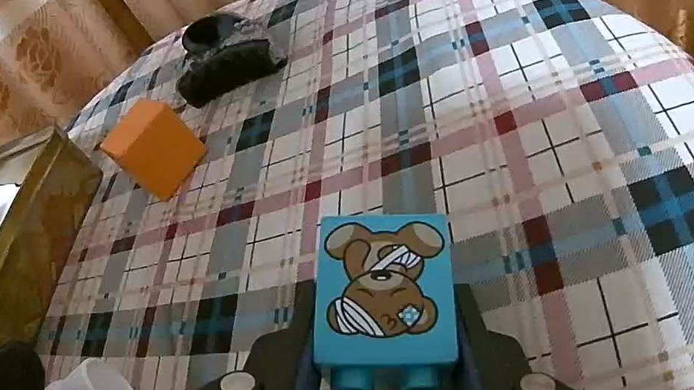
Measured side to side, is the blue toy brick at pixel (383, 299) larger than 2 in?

No.

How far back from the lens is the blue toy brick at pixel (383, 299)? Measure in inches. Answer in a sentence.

As far as I can tell, the blue toy brick at pixel (383, 299) is 4.0 in from the camera.

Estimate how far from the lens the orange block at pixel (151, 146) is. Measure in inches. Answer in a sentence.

Along the camera's viewing axis, the orange block at pixel (151, 146) is 8.4 in out.

